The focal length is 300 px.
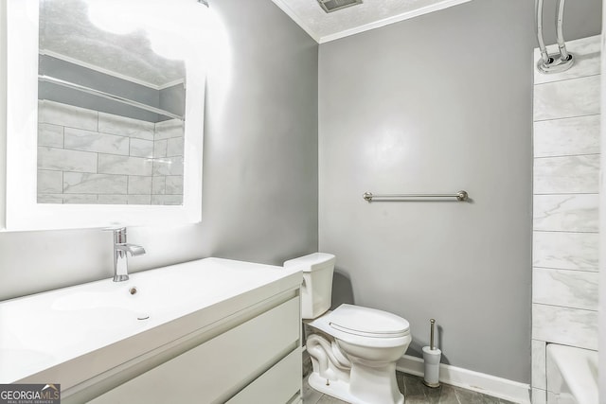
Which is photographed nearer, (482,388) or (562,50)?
(562,50)

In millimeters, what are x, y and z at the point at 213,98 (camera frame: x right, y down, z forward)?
(-443, -511, 1490)

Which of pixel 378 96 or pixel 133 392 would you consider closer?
pixel 133 392

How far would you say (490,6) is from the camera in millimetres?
1813

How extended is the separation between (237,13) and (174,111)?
2.37 ft

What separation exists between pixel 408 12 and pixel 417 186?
1.18m

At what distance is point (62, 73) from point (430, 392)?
231 cm

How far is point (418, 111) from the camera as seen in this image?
6.57ft

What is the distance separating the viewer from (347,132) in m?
2.26

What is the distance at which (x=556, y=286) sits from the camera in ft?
5.17

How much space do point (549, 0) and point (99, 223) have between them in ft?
8.06

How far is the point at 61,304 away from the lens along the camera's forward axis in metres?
0.83

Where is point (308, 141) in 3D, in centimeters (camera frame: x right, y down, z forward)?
(4, -45, 224)

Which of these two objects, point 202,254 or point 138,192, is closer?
point 138,192

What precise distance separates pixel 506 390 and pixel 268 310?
1.68m

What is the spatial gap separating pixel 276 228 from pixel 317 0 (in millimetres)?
1475

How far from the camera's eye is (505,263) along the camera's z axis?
176cm

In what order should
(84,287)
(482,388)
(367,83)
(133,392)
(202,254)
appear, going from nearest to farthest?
(133,392) → (84,287) → (202,254) → (482,388) → (367,83)

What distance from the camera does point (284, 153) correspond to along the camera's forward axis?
1.98 m

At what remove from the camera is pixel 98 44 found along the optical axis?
1.04m

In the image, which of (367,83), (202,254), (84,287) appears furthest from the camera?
(367,83)

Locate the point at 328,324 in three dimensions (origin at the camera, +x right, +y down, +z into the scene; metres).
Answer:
(0.15, 0.72, 1.78)

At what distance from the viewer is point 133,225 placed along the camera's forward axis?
1.12m
